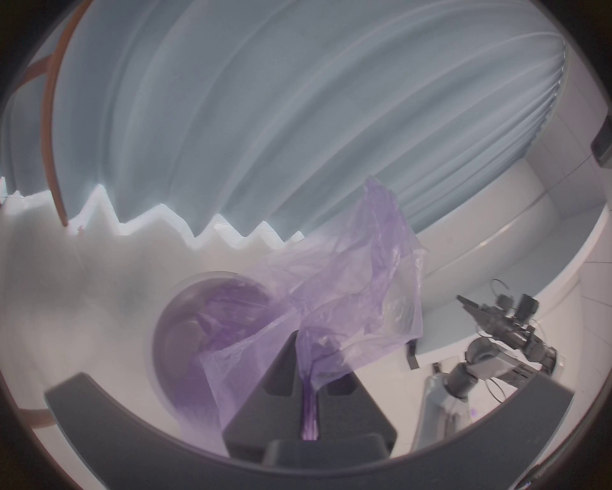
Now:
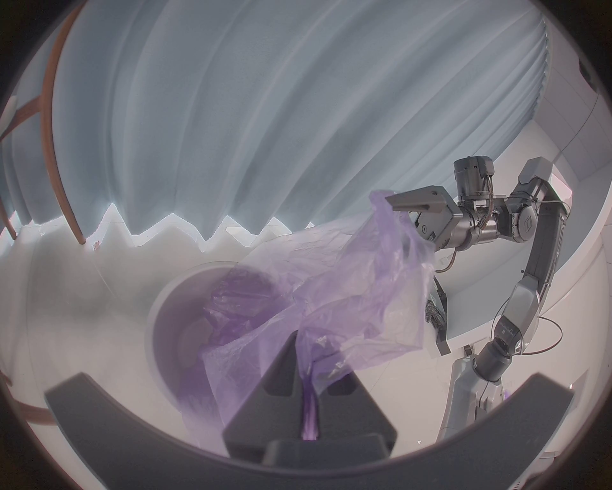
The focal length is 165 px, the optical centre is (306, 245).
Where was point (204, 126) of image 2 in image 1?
[214, 123]
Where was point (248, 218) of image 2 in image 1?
[239, 219]
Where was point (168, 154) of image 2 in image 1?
[171, 144]
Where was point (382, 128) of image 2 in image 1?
[382, 153]
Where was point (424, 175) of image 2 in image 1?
[411, 198]
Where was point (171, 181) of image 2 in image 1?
[168, 172]
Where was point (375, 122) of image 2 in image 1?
[378, 146]
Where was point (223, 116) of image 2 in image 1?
[237, 117]
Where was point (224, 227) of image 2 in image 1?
[213, 224]
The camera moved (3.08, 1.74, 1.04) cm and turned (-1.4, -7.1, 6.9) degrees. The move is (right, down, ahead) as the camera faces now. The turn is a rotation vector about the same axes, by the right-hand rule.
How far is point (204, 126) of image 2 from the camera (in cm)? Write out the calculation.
Match in image 1: (214, 123)
Lens distortion: too large to triangulate
Depth ≈ 24.5 cm
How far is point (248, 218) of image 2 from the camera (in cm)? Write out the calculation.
Match in image 1: (239, 219)
Lens distortion: small
With the camera's turn undone = (239, 219) rotated by (1.4, 7.1, -6.9) degrees = (259, 223)
Parallax in x = 259 - 248 = 11 px
Pixels from centre = 259 - 306 = -47 px
Depth = (focal length · move right - pixels from centre · move ahead) / parallax = (165 · 3.08 - (-47) · 1.04) / 11 = (508.2 - (-48.88)) / 11 = 557.08 / 11 = 50.6 cm
